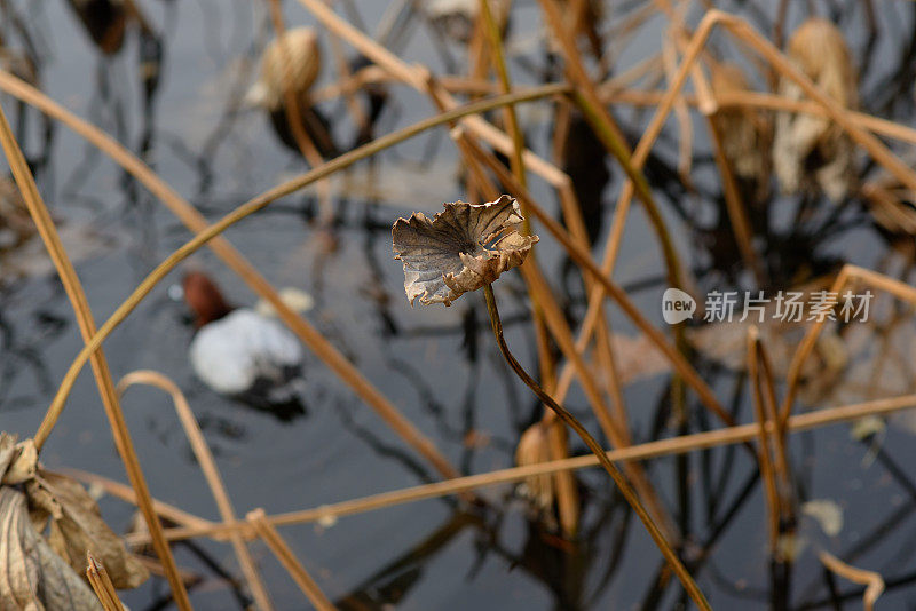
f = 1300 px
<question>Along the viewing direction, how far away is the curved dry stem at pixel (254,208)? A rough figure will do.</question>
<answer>1.4 m</answer>
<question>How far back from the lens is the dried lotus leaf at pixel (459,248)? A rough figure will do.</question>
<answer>1.2 m</answer>
